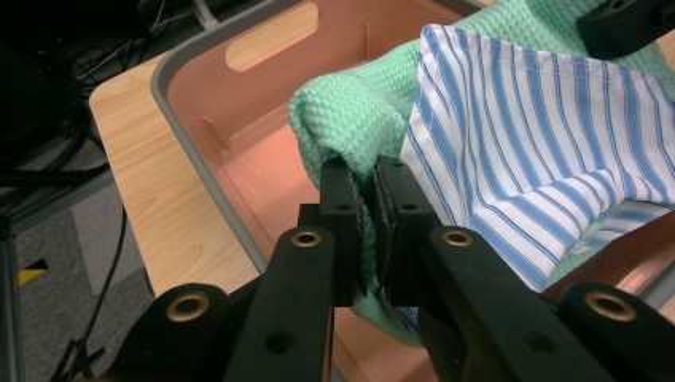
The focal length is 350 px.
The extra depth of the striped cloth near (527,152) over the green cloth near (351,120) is 2.1 centimetres.
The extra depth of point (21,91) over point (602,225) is 96.8 centimetres.
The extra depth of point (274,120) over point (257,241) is 13.7 centimetres.
